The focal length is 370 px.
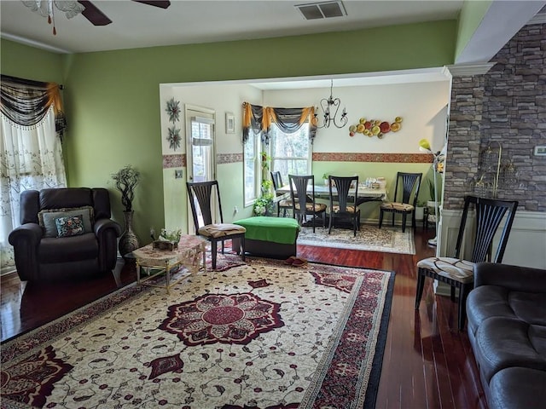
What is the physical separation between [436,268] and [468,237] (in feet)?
2.21

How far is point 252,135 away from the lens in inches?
282

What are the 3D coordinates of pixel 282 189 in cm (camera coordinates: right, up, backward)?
(18, 27, -682)

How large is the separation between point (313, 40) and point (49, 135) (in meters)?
3.35

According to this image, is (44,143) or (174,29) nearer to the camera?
(174,29)

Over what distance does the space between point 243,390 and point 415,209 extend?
17.3 ft

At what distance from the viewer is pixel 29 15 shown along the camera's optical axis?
334cm

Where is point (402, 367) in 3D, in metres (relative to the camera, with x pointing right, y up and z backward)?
(0.86, -1.09, -2.49)

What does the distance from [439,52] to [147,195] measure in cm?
358

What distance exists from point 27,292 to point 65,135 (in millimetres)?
2159

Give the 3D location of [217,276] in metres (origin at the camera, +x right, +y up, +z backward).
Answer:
(-0.60, -0.78, -4.07)

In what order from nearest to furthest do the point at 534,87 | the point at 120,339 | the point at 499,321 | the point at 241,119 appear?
the point at 499,321, the point at 120,339, the point at 534,87, the point at 241,119

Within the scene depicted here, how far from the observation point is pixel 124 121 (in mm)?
4668

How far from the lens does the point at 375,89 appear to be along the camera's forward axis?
6863 mm

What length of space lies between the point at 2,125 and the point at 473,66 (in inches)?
185

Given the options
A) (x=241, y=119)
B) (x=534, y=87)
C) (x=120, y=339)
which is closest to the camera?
(x=120, y=339)

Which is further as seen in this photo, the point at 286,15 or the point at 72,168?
the point at 72,168

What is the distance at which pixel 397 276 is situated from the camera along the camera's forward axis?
13.8ft

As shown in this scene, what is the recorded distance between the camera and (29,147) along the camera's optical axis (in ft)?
14.2

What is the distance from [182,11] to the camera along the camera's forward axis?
3.21 m

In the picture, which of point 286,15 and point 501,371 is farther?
point 286,15

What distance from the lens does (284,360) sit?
253cm

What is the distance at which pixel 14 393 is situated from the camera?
217cm
